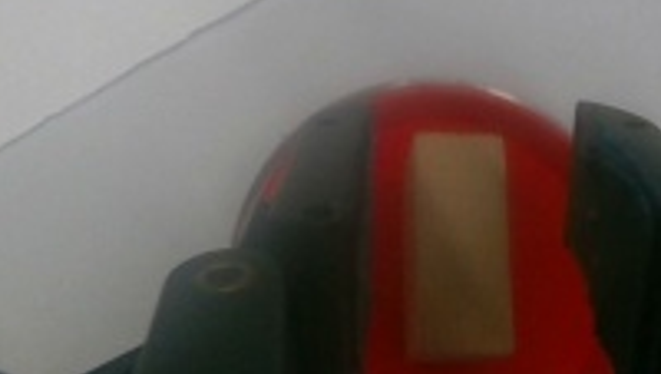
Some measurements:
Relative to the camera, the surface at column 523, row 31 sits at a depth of 0.164 m.
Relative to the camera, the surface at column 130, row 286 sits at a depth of 0.147 m.
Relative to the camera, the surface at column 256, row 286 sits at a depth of 0.073 m.
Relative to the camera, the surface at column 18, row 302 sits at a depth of 0.146 m.
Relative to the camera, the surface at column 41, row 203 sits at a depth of 0.151 m.
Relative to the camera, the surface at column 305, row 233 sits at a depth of 0.076 m.
